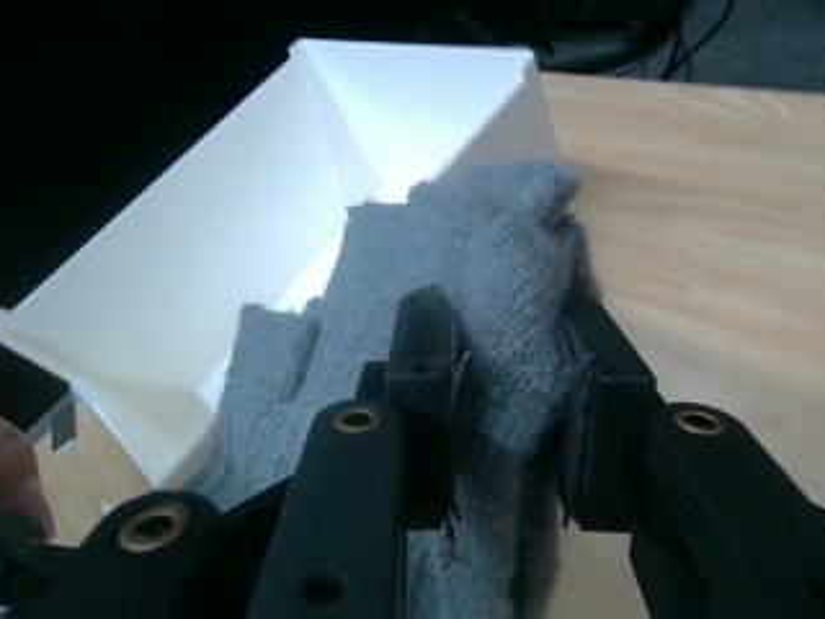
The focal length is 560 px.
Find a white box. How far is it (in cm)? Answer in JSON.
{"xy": [375, 117], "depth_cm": 42.5}
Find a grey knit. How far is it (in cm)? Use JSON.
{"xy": [483, 238], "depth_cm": 10.4}
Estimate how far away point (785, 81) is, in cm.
126.0
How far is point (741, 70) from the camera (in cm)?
133.7
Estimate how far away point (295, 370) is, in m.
0.13
